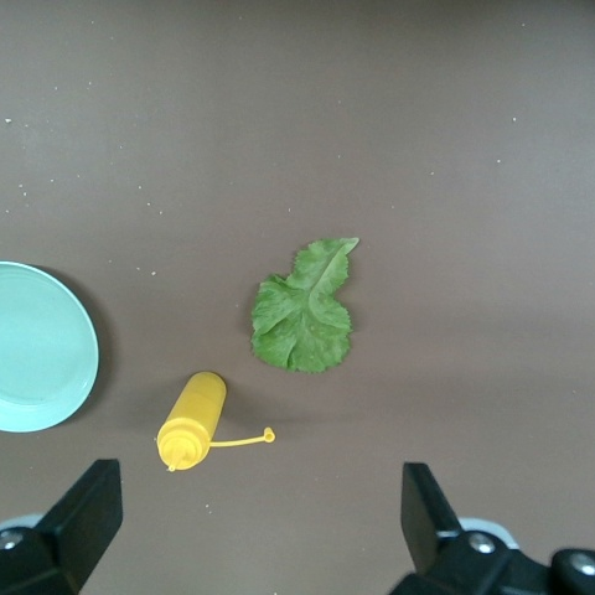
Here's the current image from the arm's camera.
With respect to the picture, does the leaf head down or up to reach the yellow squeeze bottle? down
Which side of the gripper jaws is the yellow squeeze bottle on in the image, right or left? left
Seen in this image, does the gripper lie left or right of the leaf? left
